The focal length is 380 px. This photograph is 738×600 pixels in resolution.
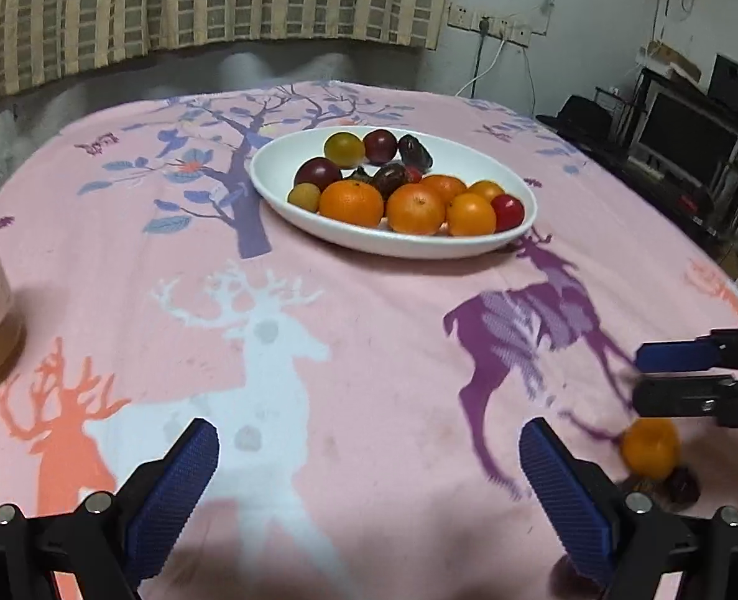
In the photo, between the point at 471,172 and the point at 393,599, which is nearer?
the point at 393,599

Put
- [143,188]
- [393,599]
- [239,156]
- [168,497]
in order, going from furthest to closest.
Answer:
[239,156] > [143,188] > [393,599] > [168,497]

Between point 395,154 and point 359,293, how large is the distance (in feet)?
0.751

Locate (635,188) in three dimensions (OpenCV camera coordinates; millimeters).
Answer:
(819, -354, 934)

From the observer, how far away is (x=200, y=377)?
0.180 meters

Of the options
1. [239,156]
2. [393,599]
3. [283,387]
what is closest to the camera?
[393,599]

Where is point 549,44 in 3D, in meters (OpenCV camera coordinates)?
(0.674, -0.969, 1.082)

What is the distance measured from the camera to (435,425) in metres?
0.179

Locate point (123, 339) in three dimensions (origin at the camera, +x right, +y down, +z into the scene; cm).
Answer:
(-14.1, 2.1, 18.7)

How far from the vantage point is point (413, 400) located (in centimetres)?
18.8

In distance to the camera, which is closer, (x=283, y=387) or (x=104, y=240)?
(x=283, y=387)

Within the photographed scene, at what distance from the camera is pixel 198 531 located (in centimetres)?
12.3

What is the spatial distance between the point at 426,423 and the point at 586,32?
5.393 feet

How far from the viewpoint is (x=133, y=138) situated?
1.338 feet

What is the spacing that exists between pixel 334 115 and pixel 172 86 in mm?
699

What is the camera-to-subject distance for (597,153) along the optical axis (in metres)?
1.029

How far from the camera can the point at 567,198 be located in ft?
1.363

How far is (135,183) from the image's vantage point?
1.068 feet

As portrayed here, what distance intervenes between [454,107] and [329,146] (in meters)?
0.427

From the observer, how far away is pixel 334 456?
160 mm

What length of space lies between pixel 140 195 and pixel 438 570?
0.370 metres

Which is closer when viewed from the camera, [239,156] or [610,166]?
[239,156]

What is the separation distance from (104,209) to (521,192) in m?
0.392
